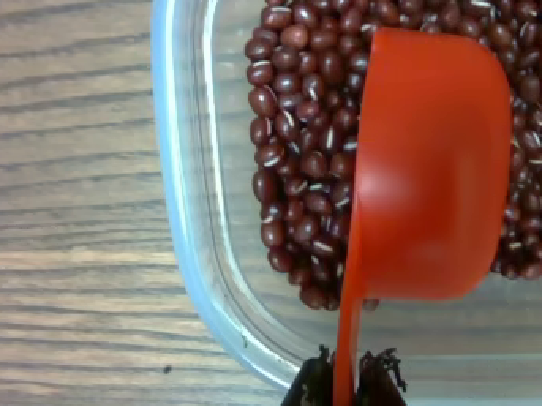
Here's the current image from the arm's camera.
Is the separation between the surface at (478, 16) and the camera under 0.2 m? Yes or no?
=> Yes.
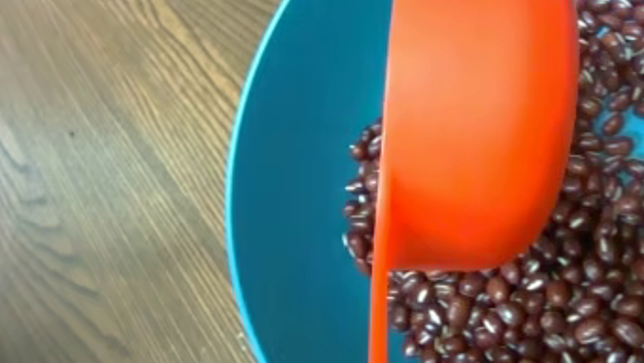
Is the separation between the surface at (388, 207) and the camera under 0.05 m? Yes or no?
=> No.
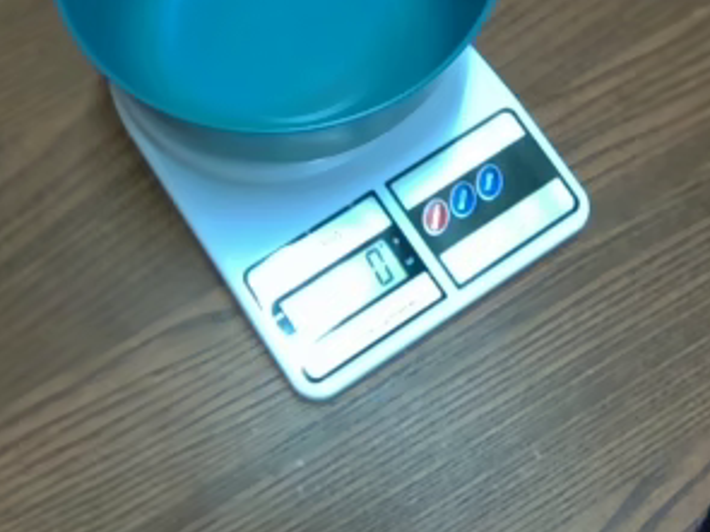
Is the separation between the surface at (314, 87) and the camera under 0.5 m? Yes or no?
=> Yes.
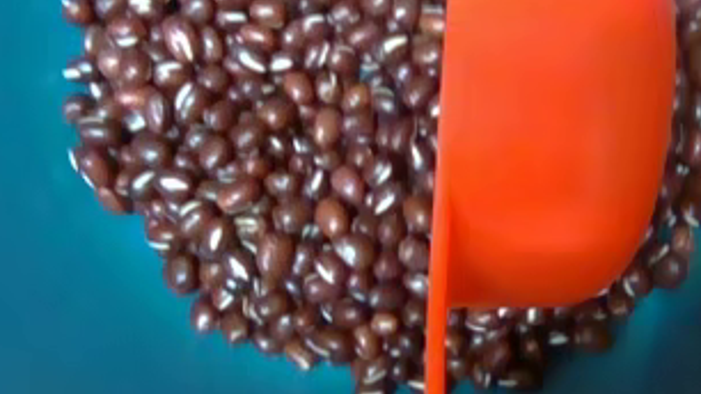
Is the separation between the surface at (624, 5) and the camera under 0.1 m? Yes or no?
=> Yes.
